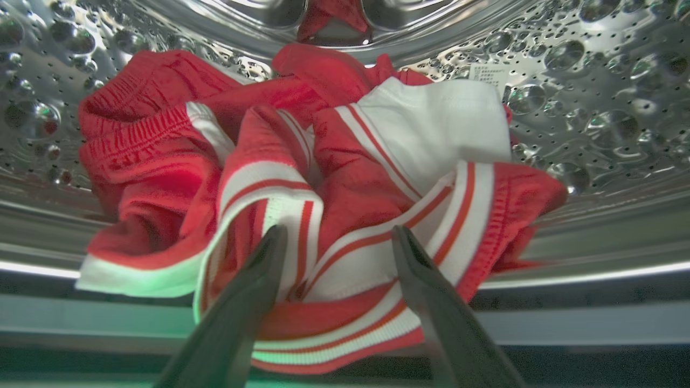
Which one's nearer, point [621, 19] or point [97, 146]?
(A) point [621, 19]
(B) point [97, 146]
(B) point [97, 146]

Give me the range from the camera to point [153, 137].
(A) 0.236 meters
(B) 0.127 meters
(B) 0.127 meters

How far from the camera would you say point [149, 150] is?
(A) 0.126 meters
(B) 0.026 meters
(C) 0.075 meters
(D) 0.044 meters
(A) 0.126 meters

